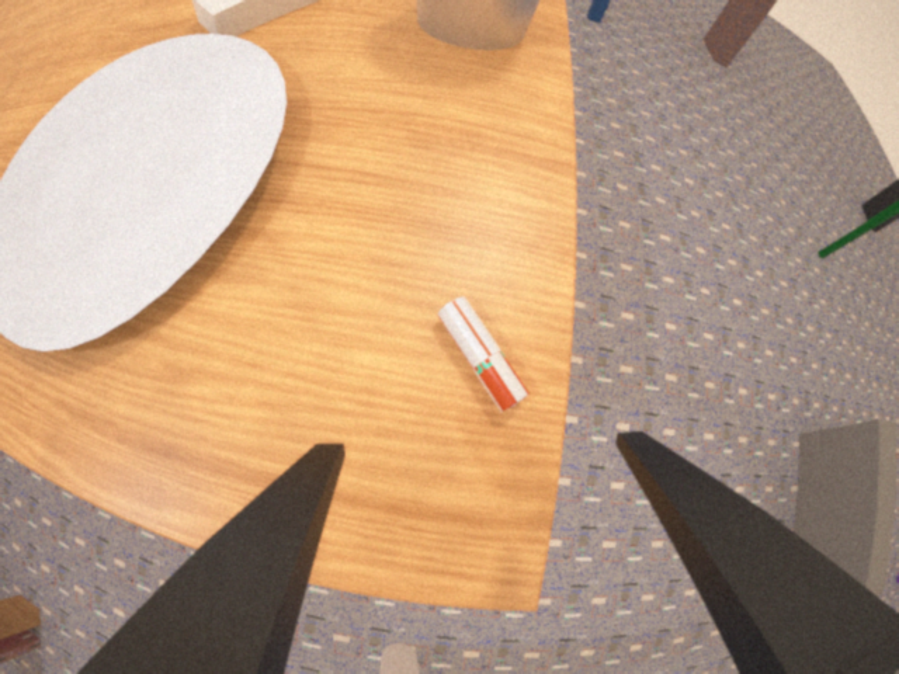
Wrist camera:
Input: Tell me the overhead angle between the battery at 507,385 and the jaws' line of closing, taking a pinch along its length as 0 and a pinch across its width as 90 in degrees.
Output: 58
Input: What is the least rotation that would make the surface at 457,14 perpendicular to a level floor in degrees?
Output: 5
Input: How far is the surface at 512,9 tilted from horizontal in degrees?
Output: 86
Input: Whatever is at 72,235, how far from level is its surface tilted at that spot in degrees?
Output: 0
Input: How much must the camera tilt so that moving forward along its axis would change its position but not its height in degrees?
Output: 72
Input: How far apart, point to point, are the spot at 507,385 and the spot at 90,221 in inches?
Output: 9.8
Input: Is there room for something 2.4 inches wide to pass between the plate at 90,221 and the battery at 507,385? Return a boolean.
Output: true
